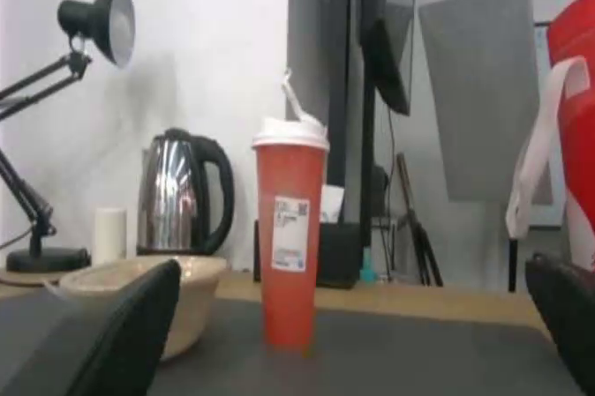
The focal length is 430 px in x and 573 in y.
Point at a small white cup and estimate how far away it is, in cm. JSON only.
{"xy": [111, 220], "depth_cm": 87.2}
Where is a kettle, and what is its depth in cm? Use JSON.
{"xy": [173, 225], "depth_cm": 88.9}
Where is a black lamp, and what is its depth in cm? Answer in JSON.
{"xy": [105, 19], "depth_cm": 82.6}
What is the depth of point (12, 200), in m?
1.153
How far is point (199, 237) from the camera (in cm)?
92.6
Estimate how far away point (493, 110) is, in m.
1.713
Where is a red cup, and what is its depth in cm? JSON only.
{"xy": [290, 147], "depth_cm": 45.6}
